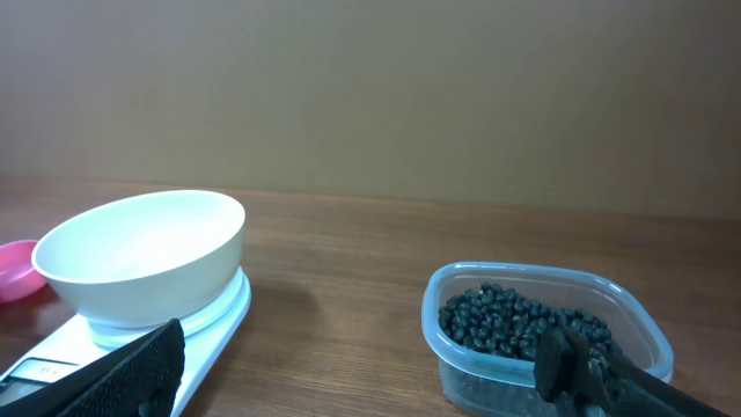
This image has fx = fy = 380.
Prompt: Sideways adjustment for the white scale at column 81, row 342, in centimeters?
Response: 24.3 cm left.

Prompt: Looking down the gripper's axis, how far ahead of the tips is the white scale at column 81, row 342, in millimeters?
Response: About 166 mm.

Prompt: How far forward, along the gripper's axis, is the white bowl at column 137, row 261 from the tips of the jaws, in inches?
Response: About 10.1 in.

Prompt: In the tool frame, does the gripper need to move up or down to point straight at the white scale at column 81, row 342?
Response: Down.

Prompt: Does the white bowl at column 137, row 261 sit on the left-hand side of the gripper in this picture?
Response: Yep.

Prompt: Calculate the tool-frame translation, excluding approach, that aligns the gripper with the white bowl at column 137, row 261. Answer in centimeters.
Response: 24.0 cm left, then 14.0 cm down.

